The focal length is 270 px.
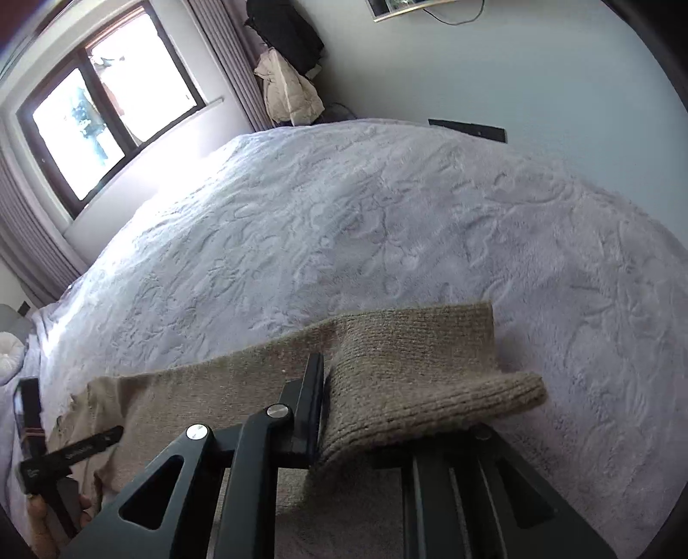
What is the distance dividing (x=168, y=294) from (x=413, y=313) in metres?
0.31

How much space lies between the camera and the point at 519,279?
0.392 feet

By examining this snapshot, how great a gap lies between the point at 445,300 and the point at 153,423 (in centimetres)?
24.2

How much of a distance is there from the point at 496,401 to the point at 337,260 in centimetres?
14.6

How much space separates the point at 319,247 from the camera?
21.1 cm

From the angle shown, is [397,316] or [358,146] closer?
[397,316]

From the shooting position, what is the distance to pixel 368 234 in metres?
0.19

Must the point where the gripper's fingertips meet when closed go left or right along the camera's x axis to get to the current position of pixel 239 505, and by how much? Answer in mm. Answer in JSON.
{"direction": "left", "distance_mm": 23}

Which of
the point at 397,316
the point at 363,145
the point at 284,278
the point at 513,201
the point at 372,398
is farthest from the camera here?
the point at 363,145

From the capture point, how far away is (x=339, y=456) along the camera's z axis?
68 millimetres

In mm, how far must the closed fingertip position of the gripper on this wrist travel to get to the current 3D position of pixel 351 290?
55

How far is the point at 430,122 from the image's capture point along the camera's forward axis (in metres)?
1.03

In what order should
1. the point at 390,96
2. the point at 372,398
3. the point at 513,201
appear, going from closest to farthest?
1. the point at 372,398
2. the point at 513,201
3. the point at 390,96

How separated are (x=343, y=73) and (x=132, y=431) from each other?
5.773 feet

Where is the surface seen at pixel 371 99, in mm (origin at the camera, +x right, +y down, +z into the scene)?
(192, -1095, 1191)

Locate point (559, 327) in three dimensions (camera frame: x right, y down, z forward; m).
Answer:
(0.108, 0.016, 0.095)

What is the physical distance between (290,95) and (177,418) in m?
1.60

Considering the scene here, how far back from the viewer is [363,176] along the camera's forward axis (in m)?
0.25

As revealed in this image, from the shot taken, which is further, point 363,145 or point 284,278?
point 363,145

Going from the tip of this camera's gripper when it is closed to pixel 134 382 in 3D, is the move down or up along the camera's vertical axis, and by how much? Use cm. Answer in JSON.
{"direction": "down", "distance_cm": 5.3}

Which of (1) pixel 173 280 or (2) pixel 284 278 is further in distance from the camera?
(1) pixel 173 280

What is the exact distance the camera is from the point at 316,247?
8.37 inches

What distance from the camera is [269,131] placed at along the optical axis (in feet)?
2.61

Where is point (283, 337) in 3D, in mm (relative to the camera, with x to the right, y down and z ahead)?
(-33, 26, 156)

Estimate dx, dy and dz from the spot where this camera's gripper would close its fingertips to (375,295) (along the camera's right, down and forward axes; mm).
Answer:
(21, -36, 28)

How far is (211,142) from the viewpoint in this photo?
1447 millimetres

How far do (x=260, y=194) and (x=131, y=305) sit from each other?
0.28 meters
